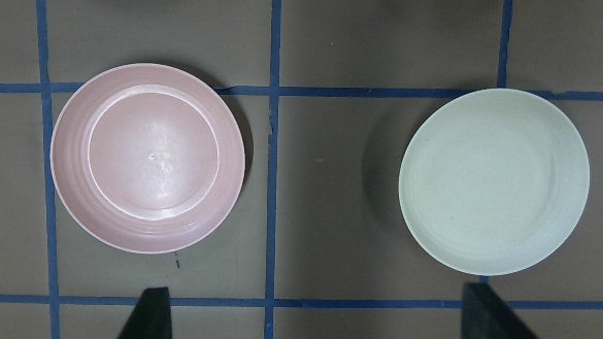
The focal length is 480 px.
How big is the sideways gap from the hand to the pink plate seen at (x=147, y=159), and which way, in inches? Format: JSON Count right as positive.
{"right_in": -6.0}

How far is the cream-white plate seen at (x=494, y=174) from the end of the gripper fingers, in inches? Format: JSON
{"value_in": 16.6}

